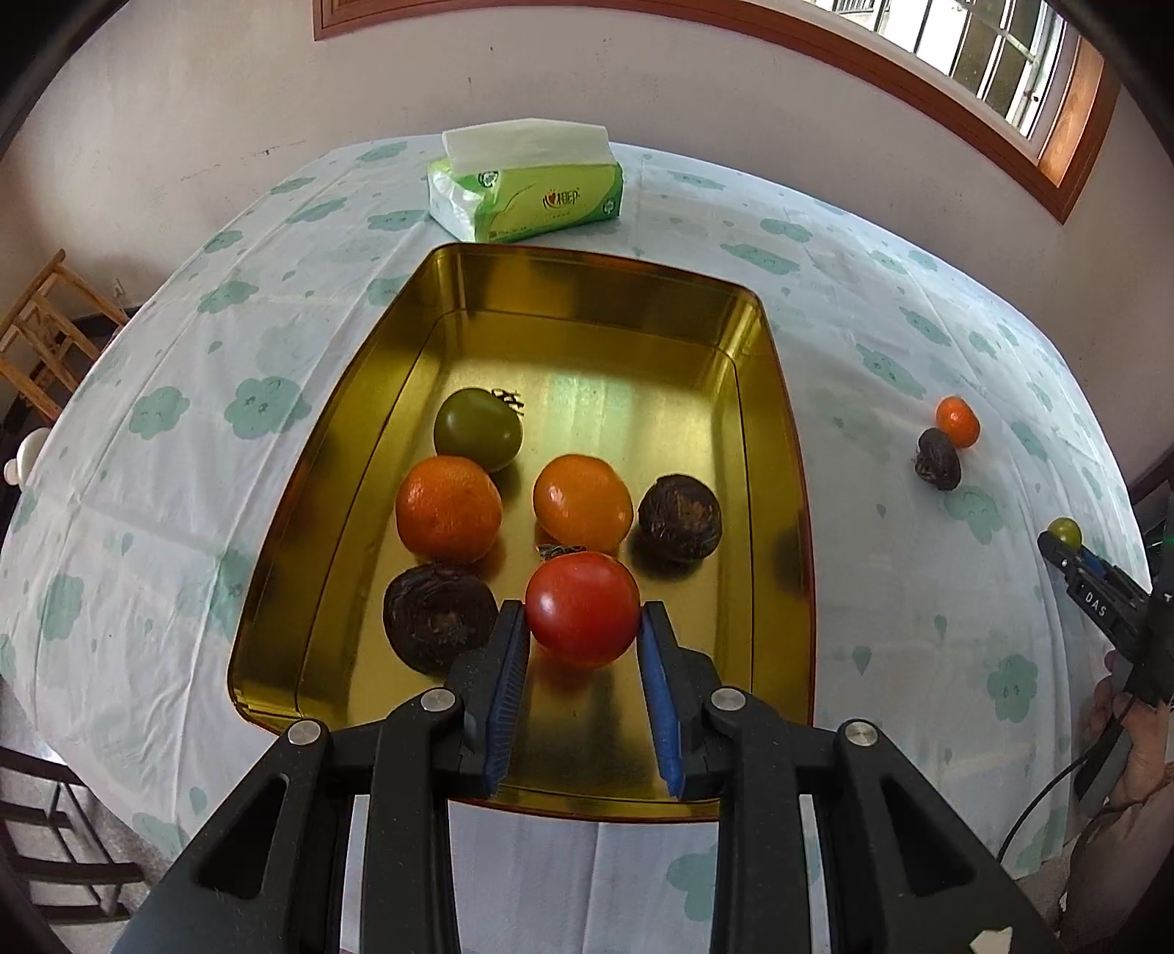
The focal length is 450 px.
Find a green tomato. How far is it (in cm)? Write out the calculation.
Pixel: (475, 425)
Edge pixels: (438, 413), (521, 443)
Size in pixels = √((521 − 438)² + (443 − 413)²) = 88 px
Actual size ≈ 3.6 cm
Depth = focal length × actual size / size in pixels = 450 × 3.6 / 88 = 18.4 cm
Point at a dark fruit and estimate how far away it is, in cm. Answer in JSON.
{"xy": [438, 610], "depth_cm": 13.8}
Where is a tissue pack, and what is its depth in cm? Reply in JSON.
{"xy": [511, 180], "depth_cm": 25.4}
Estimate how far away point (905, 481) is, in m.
0.222
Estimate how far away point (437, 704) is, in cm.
7.6
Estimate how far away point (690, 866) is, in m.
0.123
